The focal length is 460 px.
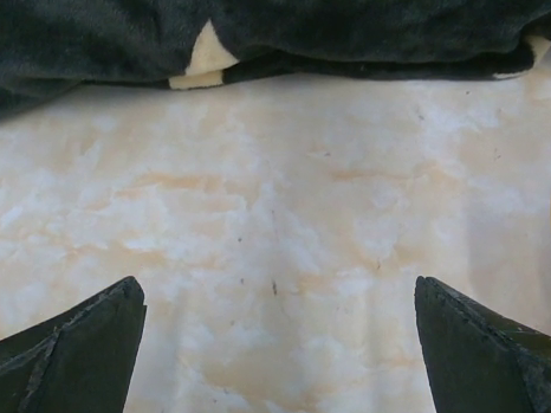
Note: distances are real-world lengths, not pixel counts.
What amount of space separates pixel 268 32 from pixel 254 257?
122mm

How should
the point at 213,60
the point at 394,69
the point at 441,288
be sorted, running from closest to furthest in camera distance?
1. the point at 441,288
2. the point at 213,60
3. the point at 394,69

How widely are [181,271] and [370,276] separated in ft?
0.33

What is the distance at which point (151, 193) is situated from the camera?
10.59 inches

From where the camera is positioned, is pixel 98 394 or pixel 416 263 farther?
pixel 416 263

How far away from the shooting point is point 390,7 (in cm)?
25.5

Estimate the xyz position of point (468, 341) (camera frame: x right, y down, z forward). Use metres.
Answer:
(0.044, 0.031, 0.104)

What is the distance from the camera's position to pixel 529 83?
0.31 metres

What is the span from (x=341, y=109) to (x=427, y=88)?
6.1cm

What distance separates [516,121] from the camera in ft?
0.96

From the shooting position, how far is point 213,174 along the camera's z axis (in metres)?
0.28

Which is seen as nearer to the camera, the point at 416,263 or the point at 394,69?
the point at 416,263

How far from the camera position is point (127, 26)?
0.24m

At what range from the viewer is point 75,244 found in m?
0.25

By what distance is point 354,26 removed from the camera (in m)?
0.26

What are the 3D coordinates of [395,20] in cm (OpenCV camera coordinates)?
(6.7, -10.4, 26.2)

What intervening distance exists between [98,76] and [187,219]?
99 mm

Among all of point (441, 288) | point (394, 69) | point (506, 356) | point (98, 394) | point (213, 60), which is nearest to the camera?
point (506, 356)

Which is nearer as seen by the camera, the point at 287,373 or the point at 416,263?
the point at 287,373

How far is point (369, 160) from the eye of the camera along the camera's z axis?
27.9cm

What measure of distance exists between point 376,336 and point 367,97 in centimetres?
15.9

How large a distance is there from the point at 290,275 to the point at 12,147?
0.19 metres

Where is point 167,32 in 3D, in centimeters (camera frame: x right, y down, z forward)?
(-5.7, -9.2, 24.9)
